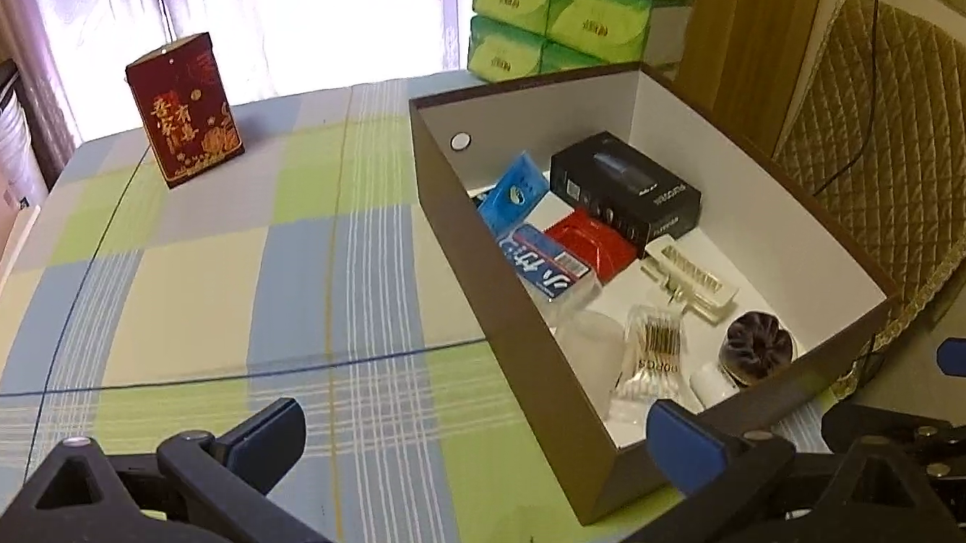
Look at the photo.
From this camera angle, which side of the red packet at pixel x=593, y=242 should you search to find the dark scrunchie: right or left?

right

Should a rope on the dark scrunchie be pulled leftwards to centre it in the frame?

yes

